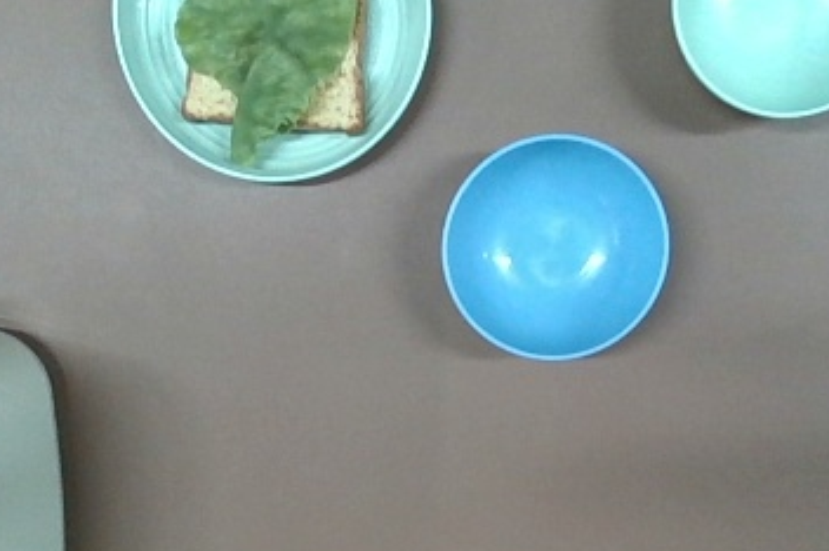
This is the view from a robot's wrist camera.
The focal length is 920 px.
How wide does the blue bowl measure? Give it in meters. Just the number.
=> 0.138
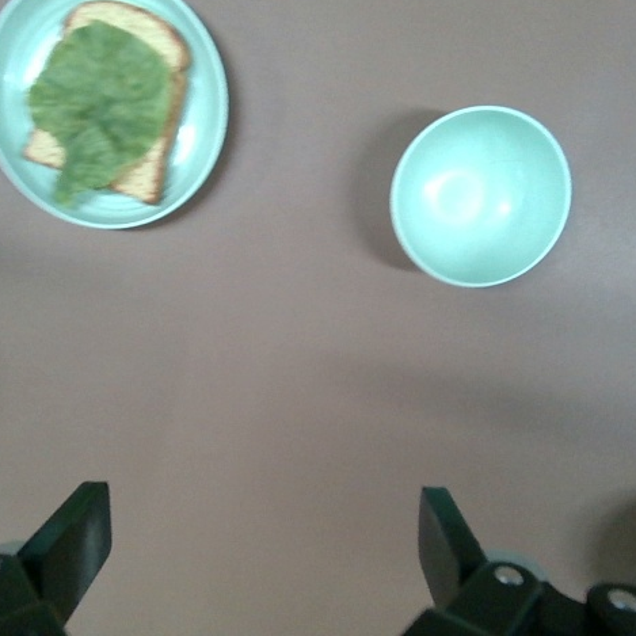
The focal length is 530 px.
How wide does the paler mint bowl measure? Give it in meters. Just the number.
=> 0.138
